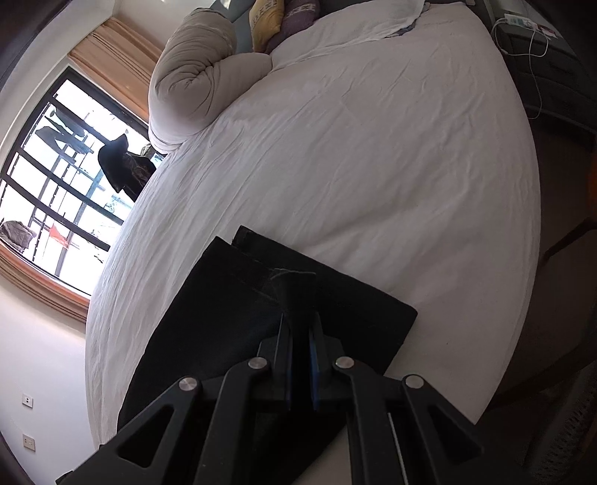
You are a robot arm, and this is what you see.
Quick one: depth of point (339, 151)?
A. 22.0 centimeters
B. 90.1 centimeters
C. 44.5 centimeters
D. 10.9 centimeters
A. 22.0 centimeters
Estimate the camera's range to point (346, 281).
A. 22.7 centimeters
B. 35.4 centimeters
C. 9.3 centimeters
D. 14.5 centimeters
D. 14.5 centimeters
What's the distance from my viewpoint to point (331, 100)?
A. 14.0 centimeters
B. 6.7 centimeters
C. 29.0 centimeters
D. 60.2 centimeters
C. 29.0 centimeters
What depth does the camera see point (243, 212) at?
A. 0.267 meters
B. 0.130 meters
A. 0.267 meters
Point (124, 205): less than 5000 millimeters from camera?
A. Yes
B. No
A. Yes
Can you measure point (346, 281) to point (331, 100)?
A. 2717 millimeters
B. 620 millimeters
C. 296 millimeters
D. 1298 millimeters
C. 296 millimeters
